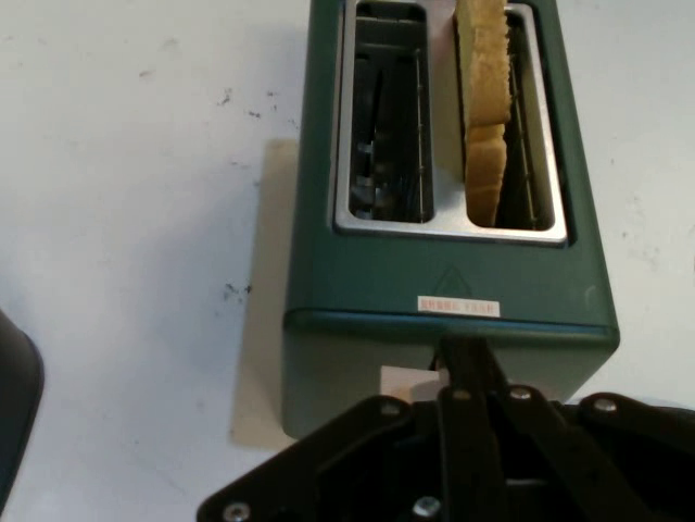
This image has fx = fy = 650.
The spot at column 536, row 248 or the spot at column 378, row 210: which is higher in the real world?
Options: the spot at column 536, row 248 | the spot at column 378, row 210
the spot at column 536, row 248
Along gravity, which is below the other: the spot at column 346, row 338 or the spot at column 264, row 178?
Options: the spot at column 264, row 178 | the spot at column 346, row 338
the spot at column 264, row 178
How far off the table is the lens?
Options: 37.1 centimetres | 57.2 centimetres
37.1 centimetres
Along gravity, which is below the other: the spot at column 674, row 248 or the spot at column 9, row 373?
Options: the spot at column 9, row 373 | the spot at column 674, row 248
the spot at column 674, row 248
